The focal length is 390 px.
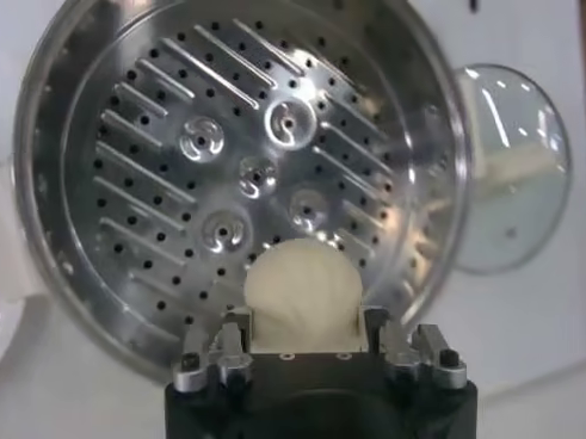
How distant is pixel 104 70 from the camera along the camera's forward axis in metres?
0.274

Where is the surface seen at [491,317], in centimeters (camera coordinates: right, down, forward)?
(29.1, 14.4, 57.5)

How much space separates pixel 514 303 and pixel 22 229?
2.032 ft

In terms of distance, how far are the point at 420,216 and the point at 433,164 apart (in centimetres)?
4.3

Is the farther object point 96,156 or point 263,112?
point 263,112

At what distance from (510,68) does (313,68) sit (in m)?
0.391

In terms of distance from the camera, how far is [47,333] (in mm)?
412

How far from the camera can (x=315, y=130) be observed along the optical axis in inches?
12.70

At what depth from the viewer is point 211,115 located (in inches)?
11.92

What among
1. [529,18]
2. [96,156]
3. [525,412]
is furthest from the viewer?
[529,18]

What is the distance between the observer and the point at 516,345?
590mm

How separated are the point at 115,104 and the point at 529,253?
584 millimetres

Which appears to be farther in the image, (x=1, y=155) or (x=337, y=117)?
(x=1, y=155)

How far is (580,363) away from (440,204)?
0.475m

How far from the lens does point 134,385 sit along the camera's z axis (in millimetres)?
440

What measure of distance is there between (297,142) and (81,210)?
16.9cm

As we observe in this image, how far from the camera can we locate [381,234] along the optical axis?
33.3 cm

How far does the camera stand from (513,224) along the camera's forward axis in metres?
0.571

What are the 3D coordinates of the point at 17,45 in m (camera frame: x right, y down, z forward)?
(-0.282, -0.177, 0.397)

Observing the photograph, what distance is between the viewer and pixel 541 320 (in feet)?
1.977

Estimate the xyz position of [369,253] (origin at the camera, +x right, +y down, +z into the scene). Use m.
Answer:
(0.064, 0.029, 0.332)

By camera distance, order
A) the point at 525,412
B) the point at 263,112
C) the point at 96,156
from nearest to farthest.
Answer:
the point at 96,156, the point at 263,112, the point at 525,412

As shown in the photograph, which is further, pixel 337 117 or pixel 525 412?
pixel 525 412
